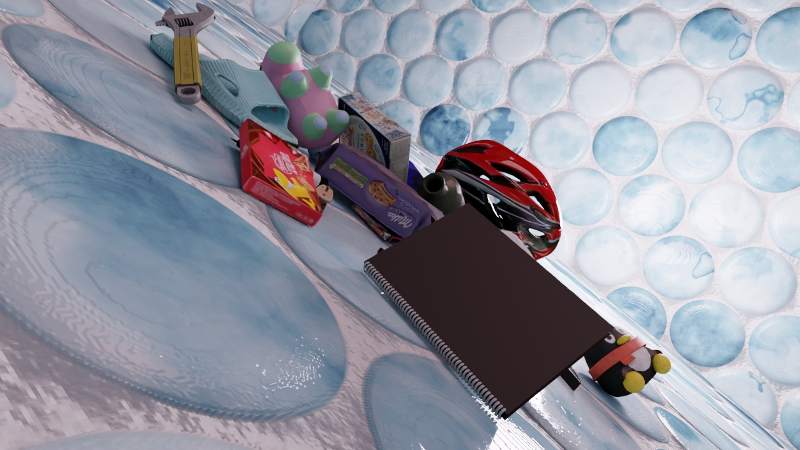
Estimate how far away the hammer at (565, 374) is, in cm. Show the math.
Edges: (381, 248), (577, 387)
Physical span across the line of sight ≈ 30.9 cm
Span in the image = √((577 − 381)² + (387 − 248)²) = 240 px
Focal length ≈ 570 px
Distance = focal length × physical span ÷ span in the image = 570 × 30.9 ÷ 240 = 73.4 cm
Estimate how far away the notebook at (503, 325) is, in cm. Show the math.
Edges: (421, 229), (558, 376)
Physical span across the line of sight ≈ 20.1 cm
Span in the image = √((558 − 421)² + (376 − 229)²) = 201 px
Distance = focal length × physical span ÷ span in the image = 570 × 20.1 ÷ 201 = 57.0 cm
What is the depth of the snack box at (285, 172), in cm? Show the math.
Edges: (245, 120), (314, 225)
Physical span across the line of sight ≈ 13.9 cm
Span in the image = √((314 − 245)² + (225 − 120)²) = 126 px
Distance = focal length × physical span ÷ span in the image = 570 × 13.9 ÷ 126 = 62.9 cm
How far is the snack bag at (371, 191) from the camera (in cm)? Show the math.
Edges: (324, 148), (422, 228)
Physical span across the line of sight ≈ 17.6 cm
Span in the image = √((422 − 324)² + (228 − 148)²) = 127 px
Distance = focal length × physical span ÷ span in the image = 570 × 17.6 ÷ 127 = 79.0 cm
